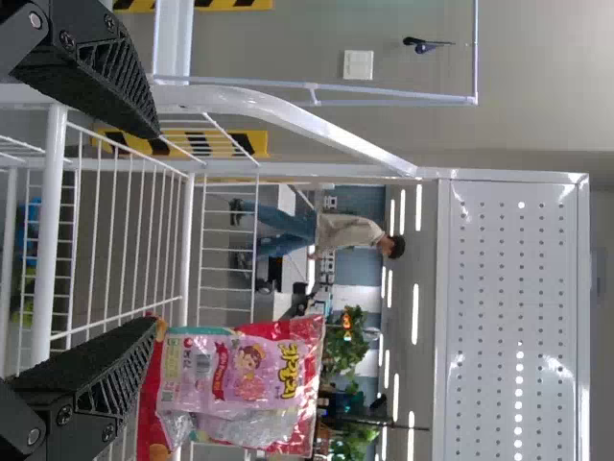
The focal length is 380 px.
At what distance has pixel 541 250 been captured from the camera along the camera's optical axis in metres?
0.483

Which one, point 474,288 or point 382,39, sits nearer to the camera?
point 474,288

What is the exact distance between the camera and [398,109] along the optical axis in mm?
1508

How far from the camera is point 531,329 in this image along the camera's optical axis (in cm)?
48.0

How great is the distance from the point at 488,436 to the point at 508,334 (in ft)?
0.435

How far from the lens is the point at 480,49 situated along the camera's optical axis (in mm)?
1494

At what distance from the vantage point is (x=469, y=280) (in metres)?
0.488

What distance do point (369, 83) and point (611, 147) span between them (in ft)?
3.110

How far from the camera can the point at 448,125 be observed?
148.4cm

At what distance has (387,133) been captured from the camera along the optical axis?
150.8 cm

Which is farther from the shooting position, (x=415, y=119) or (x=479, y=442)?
(x=415, y=119)

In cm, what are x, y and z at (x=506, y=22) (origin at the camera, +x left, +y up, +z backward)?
(-79.8, 81.7, -149.1)

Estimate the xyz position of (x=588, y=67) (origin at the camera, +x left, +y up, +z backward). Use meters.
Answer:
(-1.091, 0.615, -1.442)

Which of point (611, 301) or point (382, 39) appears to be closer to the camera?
point (382, 39)

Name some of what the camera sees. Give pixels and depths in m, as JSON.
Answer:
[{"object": "bag", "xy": [239, 375], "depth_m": 0.428}]

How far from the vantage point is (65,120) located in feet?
0.941

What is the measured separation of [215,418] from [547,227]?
1.558 feet

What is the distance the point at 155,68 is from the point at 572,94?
61.24 inches
